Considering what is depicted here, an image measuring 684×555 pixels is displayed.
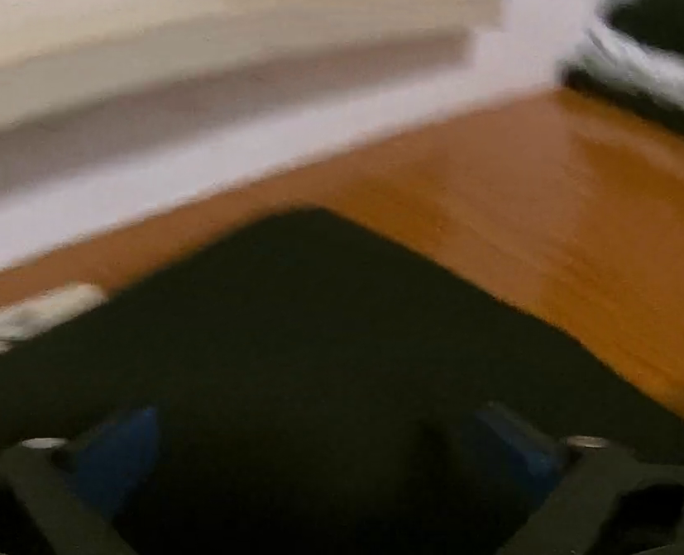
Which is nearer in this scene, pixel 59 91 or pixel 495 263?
pixel 59 91

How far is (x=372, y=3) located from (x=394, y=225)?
0.407 ft

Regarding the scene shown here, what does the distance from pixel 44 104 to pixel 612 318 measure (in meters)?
0.28

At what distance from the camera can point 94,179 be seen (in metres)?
0.29

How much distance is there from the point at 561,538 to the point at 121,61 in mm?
226

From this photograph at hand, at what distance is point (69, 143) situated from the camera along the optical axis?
267mm

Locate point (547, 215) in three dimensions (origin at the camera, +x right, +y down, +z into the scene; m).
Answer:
(0.130, -0.038, 0.376)

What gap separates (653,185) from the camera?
440mm

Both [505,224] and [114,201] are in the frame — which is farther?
[505,224]

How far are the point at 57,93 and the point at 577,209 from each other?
12.56 inches

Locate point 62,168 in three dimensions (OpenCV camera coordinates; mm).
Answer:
(-132, -51, 270)

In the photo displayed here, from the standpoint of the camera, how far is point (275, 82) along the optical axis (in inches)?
13.67

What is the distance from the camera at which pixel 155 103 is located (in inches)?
11.56

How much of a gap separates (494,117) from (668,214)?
17.4cm

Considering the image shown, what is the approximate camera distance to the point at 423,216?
1.170 feet

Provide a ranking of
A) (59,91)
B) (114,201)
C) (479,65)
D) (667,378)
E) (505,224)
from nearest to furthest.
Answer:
(59,91), (667,378), (114,201), (505,224), (479,65)

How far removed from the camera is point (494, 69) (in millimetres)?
518

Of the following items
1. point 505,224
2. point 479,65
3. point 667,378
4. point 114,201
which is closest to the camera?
point 667,378

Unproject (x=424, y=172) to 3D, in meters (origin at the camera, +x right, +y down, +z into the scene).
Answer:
(0.055, -0.069, 0.402)

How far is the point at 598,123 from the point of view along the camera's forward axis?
54.0 centimetres

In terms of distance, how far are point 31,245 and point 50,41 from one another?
0.357 ft

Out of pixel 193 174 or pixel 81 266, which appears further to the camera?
pixel 193 174

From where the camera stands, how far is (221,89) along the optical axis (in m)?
0.32
